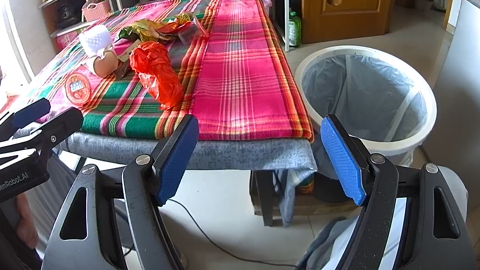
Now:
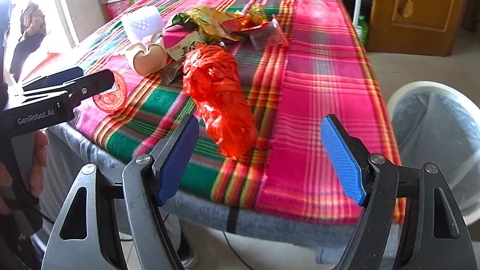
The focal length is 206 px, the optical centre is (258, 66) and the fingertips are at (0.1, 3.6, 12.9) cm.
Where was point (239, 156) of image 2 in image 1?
[172, 106]
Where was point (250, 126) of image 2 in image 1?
[176, 82]
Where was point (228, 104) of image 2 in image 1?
[160, 71]
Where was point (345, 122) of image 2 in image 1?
[250, 76]
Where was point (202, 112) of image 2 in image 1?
[144, 83]
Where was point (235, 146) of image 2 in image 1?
[167, 98]
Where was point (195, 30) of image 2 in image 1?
[137, 39]
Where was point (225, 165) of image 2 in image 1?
[164, 114]
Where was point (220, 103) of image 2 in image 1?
[155, 71]
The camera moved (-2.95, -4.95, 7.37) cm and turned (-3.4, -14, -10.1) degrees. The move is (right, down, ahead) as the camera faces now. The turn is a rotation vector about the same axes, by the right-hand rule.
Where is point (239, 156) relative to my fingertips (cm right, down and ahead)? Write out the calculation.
Same point in image 1: (172, 106)
Lens distortion: small
With the camera's turn undone = (172, 106) rotated by (3.4, 14, 10.1) degrees = (223, 81)
Disparity in y = 81 − 156 = -75 px
Pixels from centre = 81 − 66 = 15 px
Depth = (focal length × move down − pixels from centre × move ahead) ÷ disparity = (206 × (-4.95) − 15 × 7.37) ÷ (-75) = (-1019.7 − 110.55) ÷ (-75) = -1130.25 ÷ (-75) = 15.1 cm
Right of the camera ≈ -1.5 cm
Down from the camera ≈ 7.1 cm
From the fingertips = (right, down, depth) − fingertips = (-1.5, 7.1, 15.1) − (0.1, 3.6, 12.9) = (-1.6, 3.5, 2.2) cm
Between the fingers? no
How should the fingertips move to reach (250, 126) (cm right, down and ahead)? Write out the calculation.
Same point in image 1: (176, 82)
Lens distortion: small
With the camera's turn undone = (176, 82) rotated by (3.4, 14, 10.1) degrees = (230, 60)
Disparity in y = 60 − 126 = -66 px
Pixels from centre = 60 − 66 = -6 px
Depth = (focal length × move down − pixels from centre × move ahead) ÷ disparity = (206 × (-4.95) − (-6) × 7.37) ÷ (-66) = (-1019.7 − (-44.22)) ÷ (-66) = -975.48 ÷ (-66) = 14.8 cm
Right of the camera = (x − centre x) × depth ÷ focal length = (250 − 258) × 14.8 ÷ 206 = -0.6 cm
Down from the camera = (y − centre y) × depth ÷ focal length = (126 − 66) × 14.8 ÷ 206 = 4.3 cm
From the fingertips = (right, down, depth) − fingertips = (-0.6, 4.3, 14.8) − (0.1, 3.6, 12.9) = (-0.7, 0.7, 1.9) cm
Between the fingers? no
